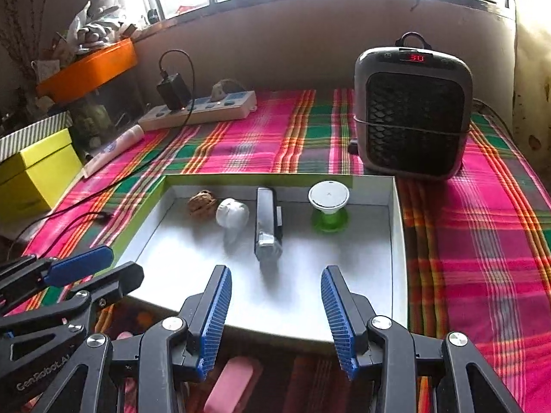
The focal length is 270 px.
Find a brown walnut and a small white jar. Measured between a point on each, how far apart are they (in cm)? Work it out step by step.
Brown walnut: pixel (201, 203), depth ≈ 25.1 cm
Small white jar: pixel (231, 214), depth ≈ 23.4 cm
Offset across the image ≈ 3.4 cm
Depth offset = 25.1 - 23.4 = 1.7 cm
Straight-line distance = √(offset across the image² + depth offset²) = √(3.4² + 1.7²) = 3.8 cm
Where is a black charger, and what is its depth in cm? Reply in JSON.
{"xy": [174, 91], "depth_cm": 44.5}
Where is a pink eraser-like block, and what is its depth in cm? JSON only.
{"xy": [231, 391], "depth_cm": 12.5}
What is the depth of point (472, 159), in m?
0.266
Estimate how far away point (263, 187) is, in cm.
24.4
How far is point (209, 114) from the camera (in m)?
0.448
